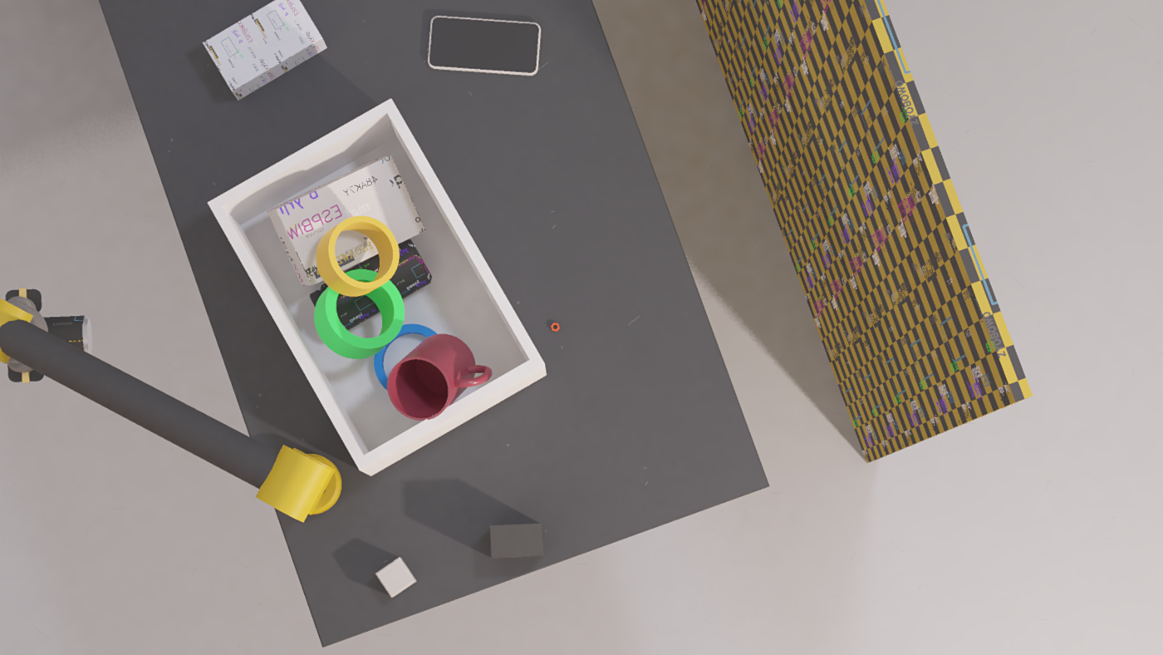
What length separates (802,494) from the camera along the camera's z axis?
412.2 cm

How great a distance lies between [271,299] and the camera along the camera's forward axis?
3.098 m

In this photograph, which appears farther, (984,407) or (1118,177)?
(1118,177)

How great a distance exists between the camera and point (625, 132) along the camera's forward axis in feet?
10.799

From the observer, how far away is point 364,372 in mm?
3257

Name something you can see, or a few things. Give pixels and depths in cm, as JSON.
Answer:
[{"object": "phone", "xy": [484, 46], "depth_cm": 329.4}]

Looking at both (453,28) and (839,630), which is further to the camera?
(839,630)

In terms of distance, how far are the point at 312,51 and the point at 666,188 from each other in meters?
1.030

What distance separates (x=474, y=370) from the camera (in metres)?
3.134

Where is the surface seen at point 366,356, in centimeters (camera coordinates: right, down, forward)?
(-26.9, 3.6, 316.0)

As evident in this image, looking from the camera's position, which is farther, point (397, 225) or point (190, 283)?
point (190, 283)

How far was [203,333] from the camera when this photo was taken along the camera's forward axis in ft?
13.606

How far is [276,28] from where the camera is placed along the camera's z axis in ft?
10.635

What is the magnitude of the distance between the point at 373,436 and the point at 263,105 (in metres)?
0.456

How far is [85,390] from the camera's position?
9.228 feet

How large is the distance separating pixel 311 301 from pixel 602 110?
0.454 m

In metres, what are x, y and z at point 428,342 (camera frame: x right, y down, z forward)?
(-0.190, 0.019, 3.127)

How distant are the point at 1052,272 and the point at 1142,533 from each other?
45.0 cm
